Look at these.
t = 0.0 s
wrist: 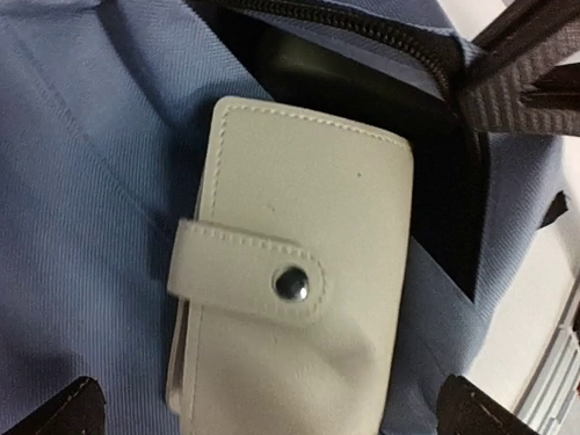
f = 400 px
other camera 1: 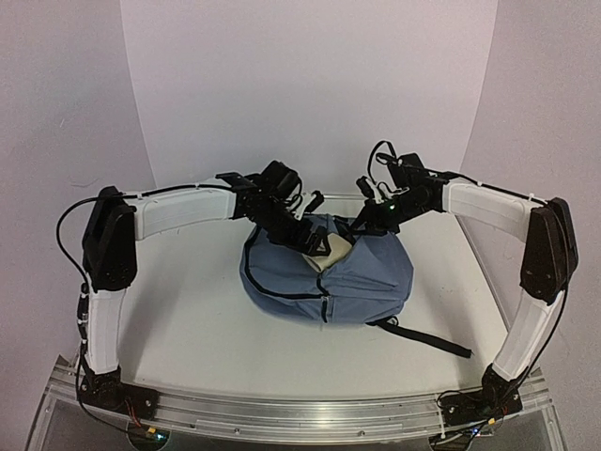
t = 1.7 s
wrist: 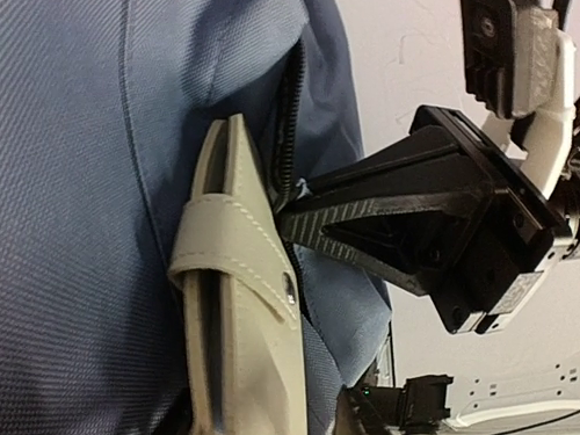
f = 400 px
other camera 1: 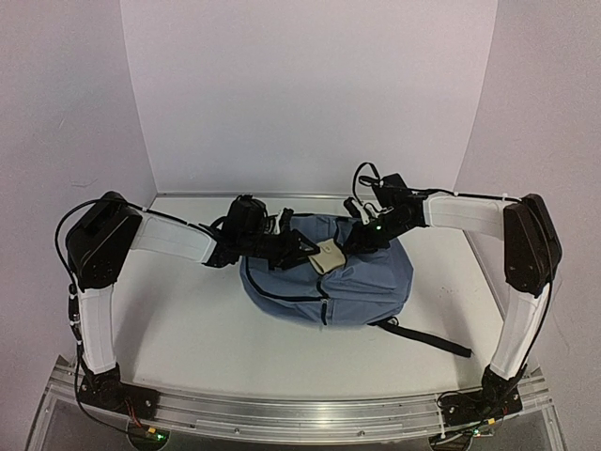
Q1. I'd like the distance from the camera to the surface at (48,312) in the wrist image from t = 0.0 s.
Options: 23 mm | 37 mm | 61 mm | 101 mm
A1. 101 mm

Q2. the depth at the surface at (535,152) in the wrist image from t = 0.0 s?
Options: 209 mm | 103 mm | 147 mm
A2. 103 mm

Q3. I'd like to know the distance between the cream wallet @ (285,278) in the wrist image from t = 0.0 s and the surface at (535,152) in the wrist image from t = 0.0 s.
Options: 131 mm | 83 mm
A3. 83 mm

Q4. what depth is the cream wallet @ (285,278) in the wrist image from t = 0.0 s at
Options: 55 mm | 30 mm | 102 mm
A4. 102 mm

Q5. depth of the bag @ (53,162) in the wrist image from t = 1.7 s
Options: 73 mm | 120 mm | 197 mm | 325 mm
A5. 73 mm

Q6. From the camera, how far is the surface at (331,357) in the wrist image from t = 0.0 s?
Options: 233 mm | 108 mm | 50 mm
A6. 108 mm

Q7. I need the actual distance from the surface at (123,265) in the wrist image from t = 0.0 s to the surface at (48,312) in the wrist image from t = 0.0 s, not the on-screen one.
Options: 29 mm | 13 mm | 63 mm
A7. 29 mm

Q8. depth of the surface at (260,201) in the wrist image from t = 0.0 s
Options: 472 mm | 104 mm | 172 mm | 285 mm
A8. 104 mm

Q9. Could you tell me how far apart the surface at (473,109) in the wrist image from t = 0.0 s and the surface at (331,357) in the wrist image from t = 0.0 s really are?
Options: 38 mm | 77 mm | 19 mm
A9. 77 mm

